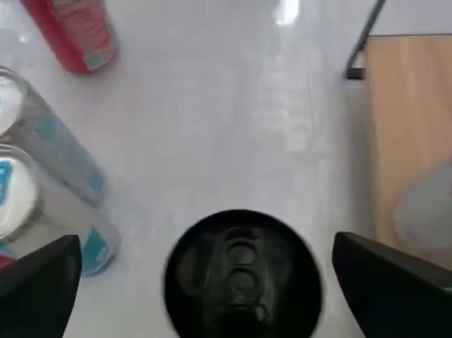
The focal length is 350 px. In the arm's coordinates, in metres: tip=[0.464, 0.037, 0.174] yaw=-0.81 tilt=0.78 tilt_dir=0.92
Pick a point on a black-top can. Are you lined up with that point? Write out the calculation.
Black-top can: at (241, 285)
Where the gripper would land if it went straight down: (210, 263)
Gap right in the image: about 0.010 m
Gap up in the image: about -0.008 m
Image right, in the arm's axes = (cos(yaw), sin(yaw)) = (cos(-0.81), sin(-0.81)) = (0.689, -0.724)
Image up, in the arm's axes = (-sin(yaw), cos(yaw)) = (0.724, 0.689)
Move = gap right * image right + gap up * image up = 0.010 * (0.689, -0.724) + (-0.008) * (0.724, 0.689) = (0.001, -0.013) m
Target = tip + move = (0.464, 0.037) + (0.001, -0.013) = (0.465, 0.024) m
Distance to move = sqrt(0.001^2 + (-0.013)^2) = 0.013 m
Lined up (within 0.02 m)? 0.013 < 0.02, so yes
